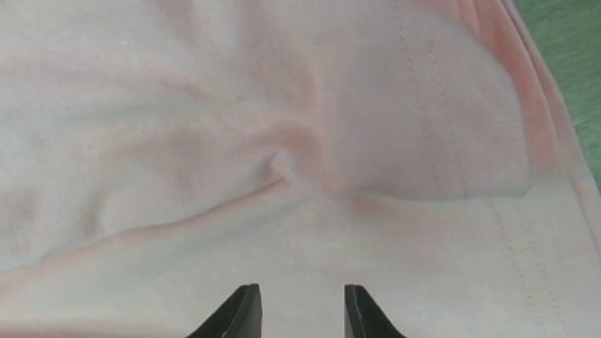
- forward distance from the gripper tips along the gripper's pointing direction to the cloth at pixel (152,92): 0.069 m
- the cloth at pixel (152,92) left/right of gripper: left
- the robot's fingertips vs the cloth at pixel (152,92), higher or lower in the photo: lower
